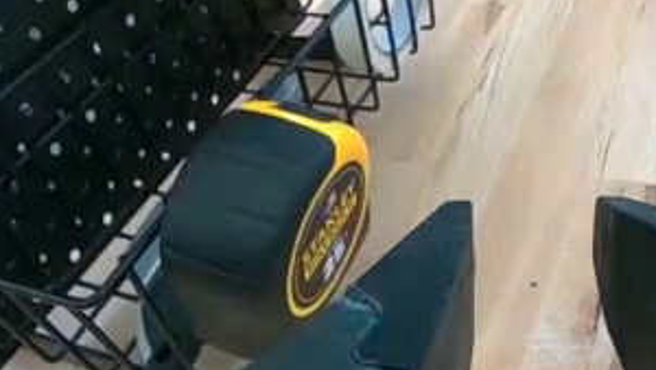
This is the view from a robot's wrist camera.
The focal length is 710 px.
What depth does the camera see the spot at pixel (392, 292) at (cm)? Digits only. 7.6
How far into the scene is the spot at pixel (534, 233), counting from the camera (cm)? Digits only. 34.7
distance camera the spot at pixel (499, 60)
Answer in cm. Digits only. 45.9
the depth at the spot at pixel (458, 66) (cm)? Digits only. 47.0
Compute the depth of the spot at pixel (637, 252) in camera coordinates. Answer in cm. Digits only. 8.7
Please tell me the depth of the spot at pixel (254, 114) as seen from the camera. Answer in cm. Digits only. 26.6
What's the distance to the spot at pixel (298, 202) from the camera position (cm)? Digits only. 24.4
